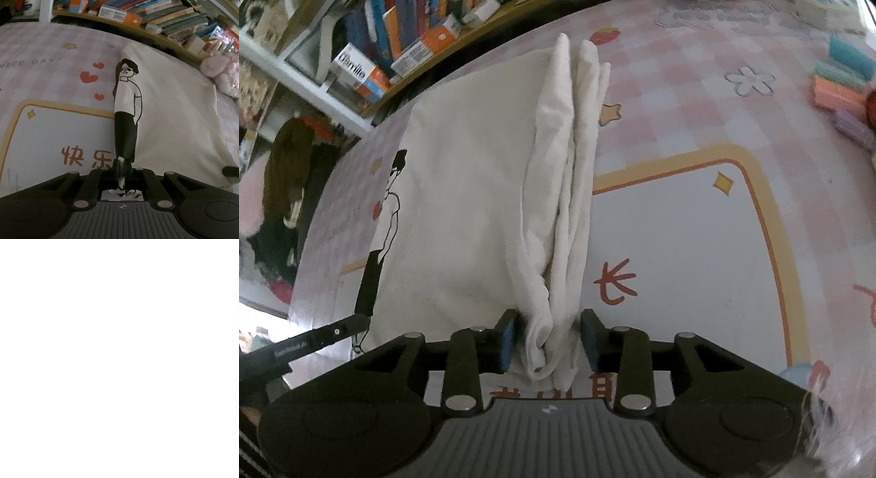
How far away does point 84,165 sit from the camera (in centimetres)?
16.3

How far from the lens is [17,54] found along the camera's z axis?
238 millimetres

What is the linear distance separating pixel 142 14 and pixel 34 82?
454 mm

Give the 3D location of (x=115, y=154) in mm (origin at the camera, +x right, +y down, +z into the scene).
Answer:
(-6, 46, 184)

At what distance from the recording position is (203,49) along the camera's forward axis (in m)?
0.469

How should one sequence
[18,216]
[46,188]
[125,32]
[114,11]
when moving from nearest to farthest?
[18,216]
[46,188]
[114,11]
[125,32]

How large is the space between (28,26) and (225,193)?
56.4 centimetres

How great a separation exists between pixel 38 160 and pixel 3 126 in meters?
0.077

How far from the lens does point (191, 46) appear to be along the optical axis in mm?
451

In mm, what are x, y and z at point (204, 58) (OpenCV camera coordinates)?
(345, -257, 471)

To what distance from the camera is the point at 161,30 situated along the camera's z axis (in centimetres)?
43.8

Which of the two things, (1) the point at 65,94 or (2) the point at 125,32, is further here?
(2) the point at 125,32

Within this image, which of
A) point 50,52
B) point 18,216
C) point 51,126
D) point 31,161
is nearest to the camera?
point 18,216

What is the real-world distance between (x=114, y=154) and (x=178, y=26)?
1.757 ft

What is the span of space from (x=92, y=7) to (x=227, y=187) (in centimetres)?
65.1

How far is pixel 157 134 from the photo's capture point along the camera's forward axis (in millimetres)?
193

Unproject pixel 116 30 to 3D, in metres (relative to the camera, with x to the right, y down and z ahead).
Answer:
(-0.015, -0.342, 0.471)

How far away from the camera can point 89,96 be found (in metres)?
0.228

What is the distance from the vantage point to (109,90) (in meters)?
0.249

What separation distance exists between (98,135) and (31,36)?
0.353 metres

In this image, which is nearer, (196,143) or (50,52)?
(196,143)

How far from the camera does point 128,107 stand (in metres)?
0.207

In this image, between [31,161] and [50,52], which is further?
[50,52]
